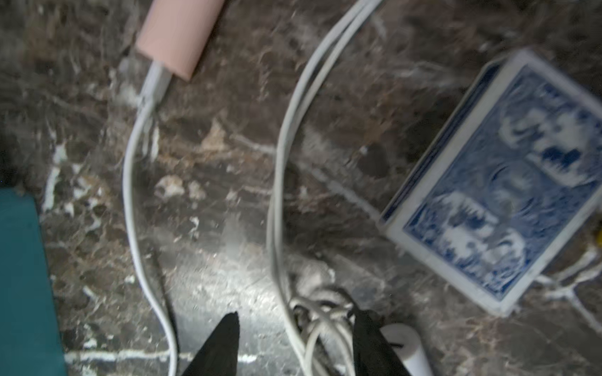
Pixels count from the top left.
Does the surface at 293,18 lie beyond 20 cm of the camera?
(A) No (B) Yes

(A)

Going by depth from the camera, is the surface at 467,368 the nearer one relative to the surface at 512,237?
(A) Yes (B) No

(B)

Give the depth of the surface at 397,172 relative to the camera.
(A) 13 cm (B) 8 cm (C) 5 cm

(A)

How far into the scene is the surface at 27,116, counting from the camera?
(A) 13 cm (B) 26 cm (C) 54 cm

(A)

